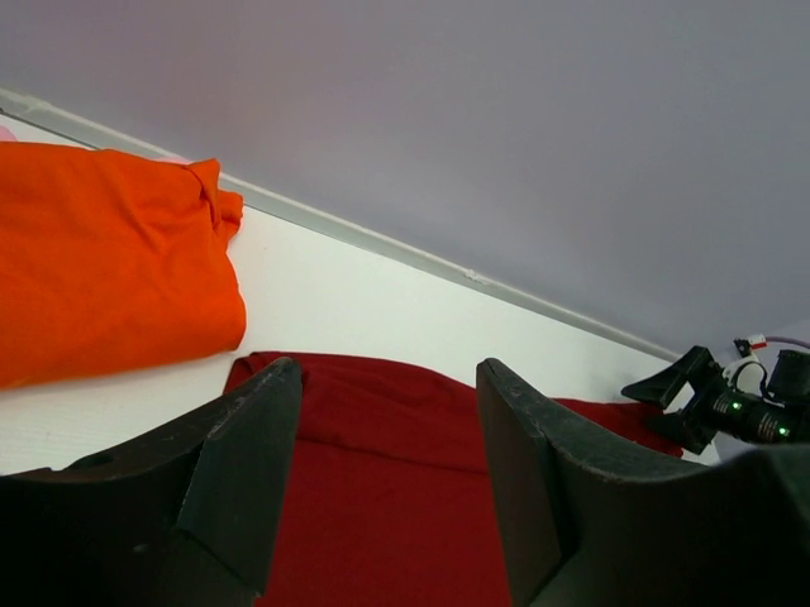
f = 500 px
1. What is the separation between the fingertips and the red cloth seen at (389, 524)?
About 36 cm from the red cloth seen at (389, 524).
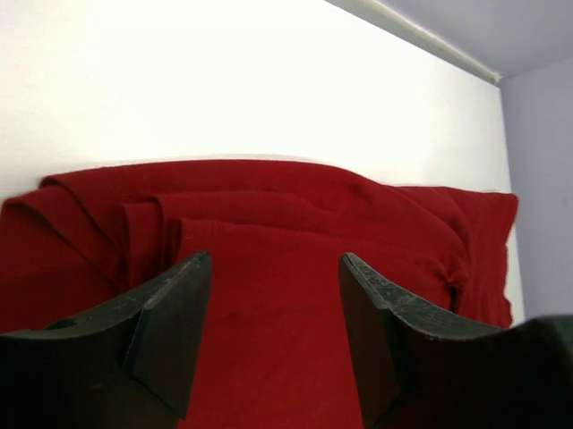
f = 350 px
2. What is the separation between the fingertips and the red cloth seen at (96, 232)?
About 8 cm from the red cloth seen at (96, 232).
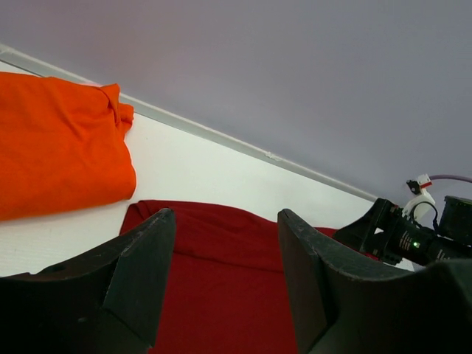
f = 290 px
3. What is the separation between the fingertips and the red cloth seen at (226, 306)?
About 35 cm from the red cloth seen at (226, 306).
